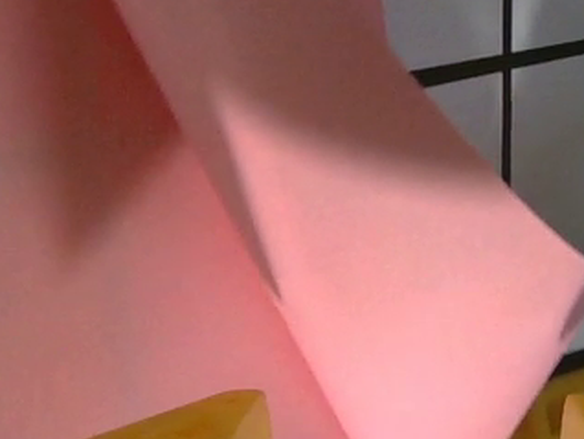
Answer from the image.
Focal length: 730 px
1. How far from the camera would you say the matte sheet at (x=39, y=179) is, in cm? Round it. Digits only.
10
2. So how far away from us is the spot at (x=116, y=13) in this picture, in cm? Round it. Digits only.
10
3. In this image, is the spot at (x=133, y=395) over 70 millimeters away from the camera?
yes
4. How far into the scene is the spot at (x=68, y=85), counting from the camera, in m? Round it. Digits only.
0.10
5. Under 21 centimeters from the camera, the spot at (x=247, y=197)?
yes
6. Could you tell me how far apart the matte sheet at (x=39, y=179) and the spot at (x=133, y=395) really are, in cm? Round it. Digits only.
4
